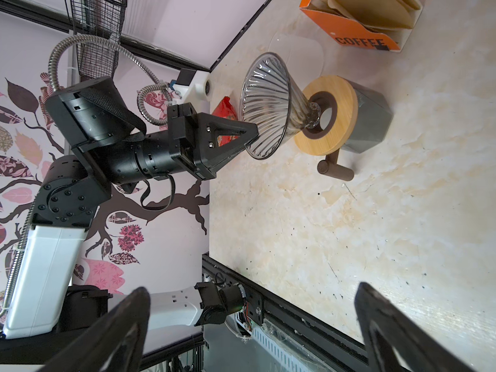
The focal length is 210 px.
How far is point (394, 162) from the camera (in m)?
0.301
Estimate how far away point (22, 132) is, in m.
0.594
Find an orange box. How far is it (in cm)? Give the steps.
Location: (345, 30)
Endpoints: (309, 17), (403, 45)
Apparent span = √((403 - 309)² + (45 - 17)²) = 98 px
Real span ≈ 14.1 cm
Depth = focal length · real span / apparent span = 210 · 14.1 / 98 = 30.2 cm
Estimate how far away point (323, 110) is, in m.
0.288
